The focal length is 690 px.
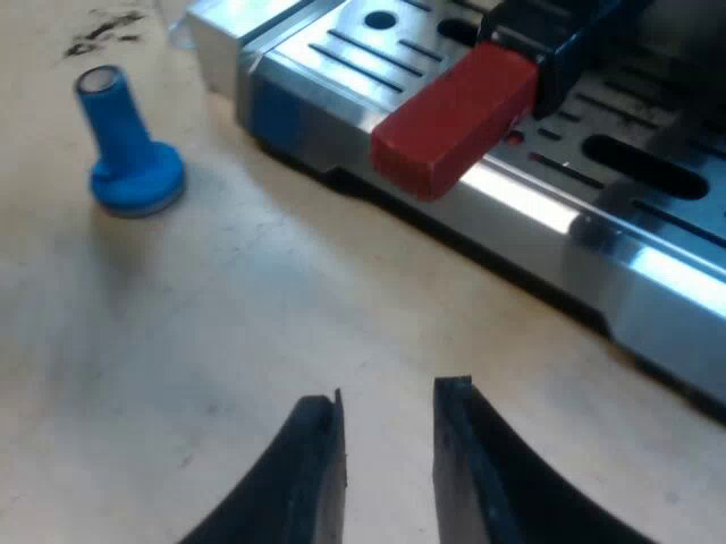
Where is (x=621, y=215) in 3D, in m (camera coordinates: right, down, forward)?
(0.101, -0.028, 0.284)

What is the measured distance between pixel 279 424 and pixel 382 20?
228 millimetres

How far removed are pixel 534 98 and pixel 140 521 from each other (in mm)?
215

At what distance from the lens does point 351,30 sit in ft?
1.246

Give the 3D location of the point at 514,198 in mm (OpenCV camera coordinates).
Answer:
(61, -37, 299)

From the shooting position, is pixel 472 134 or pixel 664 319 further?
pixel 664 319

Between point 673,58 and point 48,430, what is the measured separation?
0.341m

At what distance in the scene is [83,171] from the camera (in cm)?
40.8

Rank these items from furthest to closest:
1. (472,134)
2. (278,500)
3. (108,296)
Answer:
(108,296)
(472,134)
(278,500)

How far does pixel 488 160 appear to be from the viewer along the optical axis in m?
0.310

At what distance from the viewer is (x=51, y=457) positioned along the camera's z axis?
294 millimetres

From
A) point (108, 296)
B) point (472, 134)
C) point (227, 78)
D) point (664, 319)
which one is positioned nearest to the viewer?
point (472, 134)

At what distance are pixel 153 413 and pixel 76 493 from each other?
43mm

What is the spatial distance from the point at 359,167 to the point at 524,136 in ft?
0.274

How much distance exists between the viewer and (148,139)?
1.221 ft

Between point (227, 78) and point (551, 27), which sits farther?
point (227, 78)

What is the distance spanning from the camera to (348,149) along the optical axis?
34.9cm

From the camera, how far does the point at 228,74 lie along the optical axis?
0.421 meters

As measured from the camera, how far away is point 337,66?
1.181 feet

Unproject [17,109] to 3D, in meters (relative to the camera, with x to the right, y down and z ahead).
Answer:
(-0.229, -0.113, 0.450)

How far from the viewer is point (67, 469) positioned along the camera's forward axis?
11.42 inches

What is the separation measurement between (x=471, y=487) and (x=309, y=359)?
23.8 centimetres

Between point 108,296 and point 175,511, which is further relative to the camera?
point 108,296
